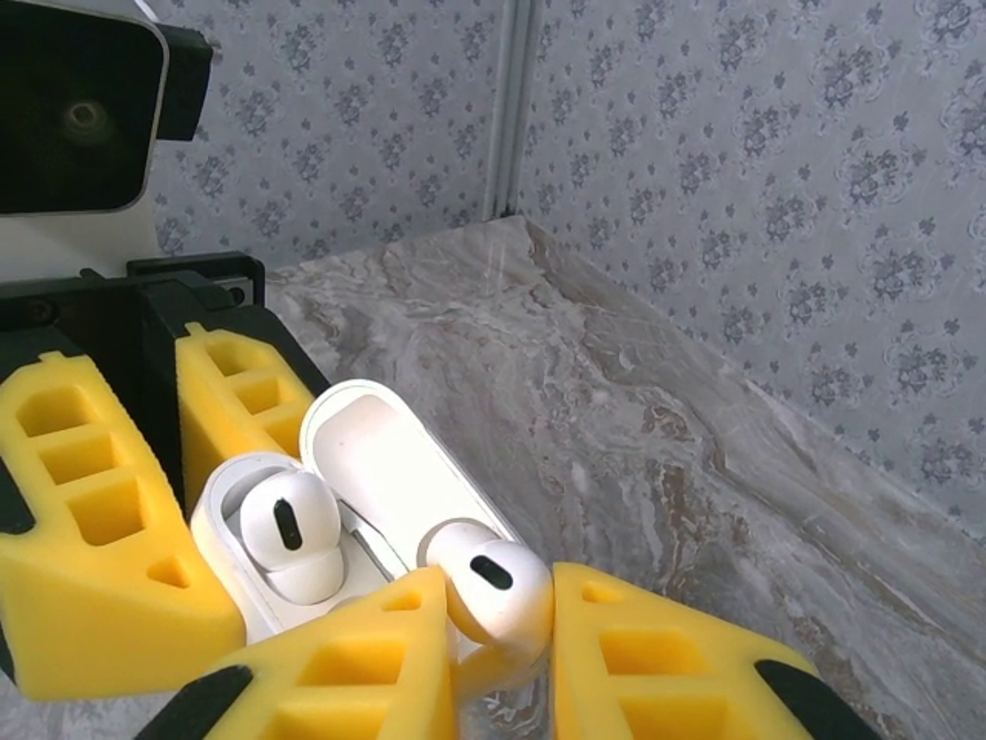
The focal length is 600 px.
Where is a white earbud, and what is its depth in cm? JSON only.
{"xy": [285, 523], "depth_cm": 9.3}
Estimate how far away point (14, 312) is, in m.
0.122
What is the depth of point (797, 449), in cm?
57.3
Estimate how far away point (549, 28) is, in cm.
77.1
